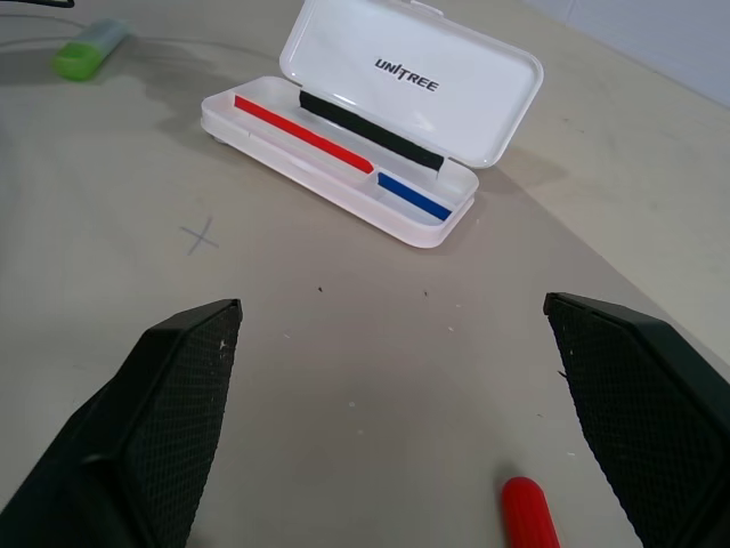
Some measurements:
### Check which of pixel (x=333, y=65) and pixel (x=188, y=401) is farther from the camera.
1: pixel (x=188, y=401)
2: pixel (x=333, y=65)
2: pixel (x=333, y=65)

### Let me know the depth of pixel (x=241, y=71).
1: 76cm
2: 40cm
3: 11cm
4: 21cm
2: 40cm

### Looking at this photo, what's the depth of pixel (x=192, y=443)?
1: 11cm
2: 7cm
2: 7cm

